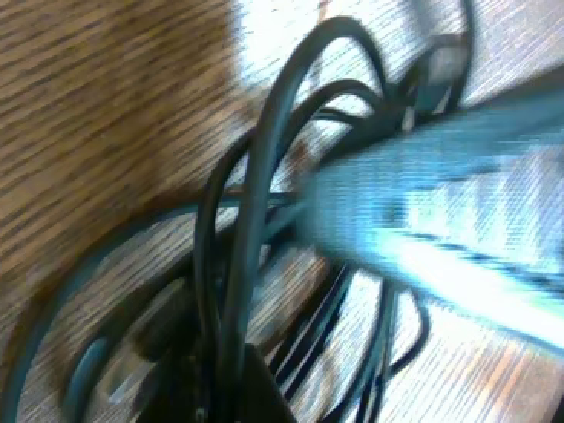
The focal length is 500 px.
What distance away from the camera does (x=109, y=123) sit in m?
0.113

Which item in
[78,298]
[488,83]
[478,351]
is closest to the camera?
[78,298]

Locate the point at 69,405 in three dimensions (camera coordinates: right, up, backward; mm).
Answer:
(-51, -47, -116)

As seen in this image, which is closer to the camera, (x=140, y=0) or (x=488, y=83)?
(x=140, y=0)

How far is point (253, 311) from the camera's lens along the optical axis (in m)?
0.155

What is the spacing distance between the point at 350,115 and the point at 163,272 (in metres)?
0.085

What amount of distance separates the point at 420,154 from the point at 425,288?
24mm

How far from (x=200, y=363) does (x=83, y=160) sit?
0.056m

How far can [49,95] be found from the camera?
102mm

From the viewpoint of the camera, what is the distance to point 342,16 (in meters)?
0.167

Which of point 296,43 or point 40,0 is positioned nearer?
point 40,0

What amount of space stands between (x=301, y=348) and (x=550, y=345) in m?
0.099

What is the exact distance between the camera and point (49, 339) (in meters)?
0.110

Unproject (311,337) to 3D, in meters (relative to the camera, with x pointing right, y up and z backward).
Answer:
(0.010, -0.044, -0.178)

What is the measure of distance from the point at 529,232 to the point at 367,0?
115 mm

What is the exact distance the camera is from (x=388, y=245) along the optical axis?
0.093 meters

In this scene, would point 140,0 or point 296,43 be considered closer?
point 140,0

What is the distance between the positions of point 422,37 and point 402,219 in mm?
135

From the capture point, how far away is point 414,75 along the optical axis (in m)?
0.201

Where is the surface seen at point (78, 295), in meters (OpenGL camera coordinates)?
(-0.048, -0.020, -0.114)

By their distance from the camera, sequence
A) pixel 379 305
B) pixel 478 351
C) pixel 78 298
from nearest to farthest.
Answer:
pixel 78 298
pixel 379 305
pixel 478 351

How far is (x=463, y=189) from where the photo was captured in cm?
9.2

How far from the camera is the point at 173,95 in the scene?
0.409 feet
